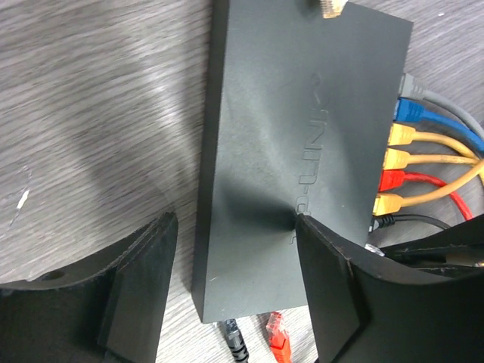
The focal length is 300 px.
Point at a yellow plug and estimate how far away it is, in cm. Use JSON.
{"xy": [387, 203], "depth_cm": 18.5}
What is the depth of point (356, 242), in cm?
17.3
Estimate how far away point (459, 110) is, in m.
0.20
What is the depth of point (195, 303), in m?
0.16
